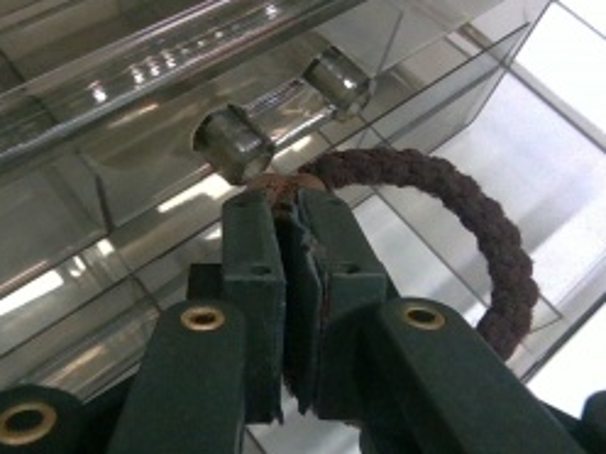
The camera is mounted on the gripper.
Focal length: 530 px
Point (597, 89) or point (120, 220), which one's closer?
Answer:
point (120, 220)
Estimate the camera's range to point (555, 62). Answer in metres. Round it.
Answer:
0.25
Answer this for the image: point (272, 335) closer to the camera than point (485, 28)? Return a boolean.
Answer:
True
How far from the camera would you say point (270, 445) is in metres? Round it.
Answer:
0.15
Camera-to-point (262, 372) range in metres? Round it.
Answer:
0.08
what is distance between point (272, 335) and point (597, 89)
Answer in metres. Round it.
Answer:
0.23
